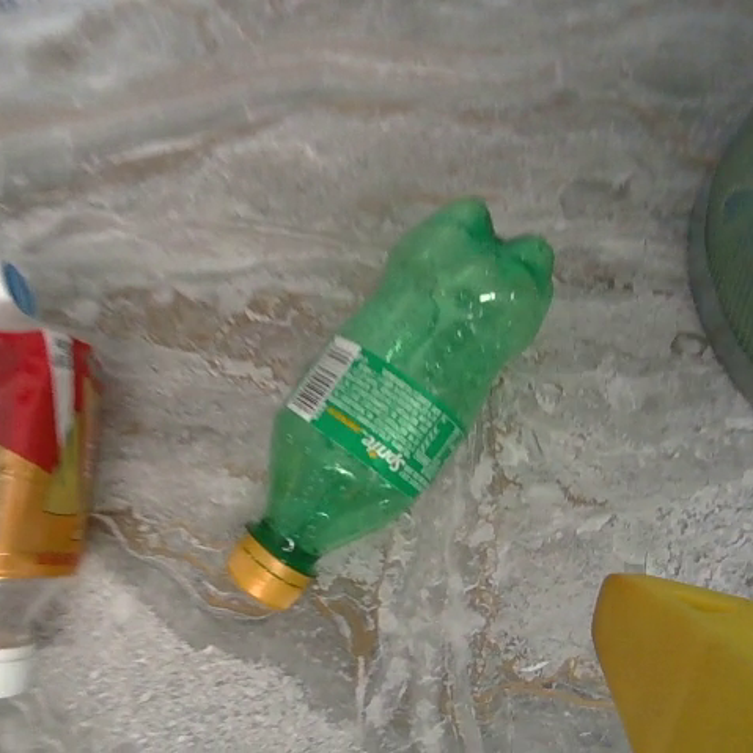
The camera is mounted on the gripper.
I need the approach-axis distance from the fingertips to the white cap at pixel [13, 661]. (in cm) 8.3 cm
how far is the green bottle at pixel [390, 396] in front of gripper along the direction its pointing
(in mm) 108 mm
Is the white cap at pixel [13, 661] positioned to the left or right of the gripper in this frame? Left
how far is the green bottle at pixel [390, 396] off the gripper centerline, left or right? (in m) Right 0.033 m
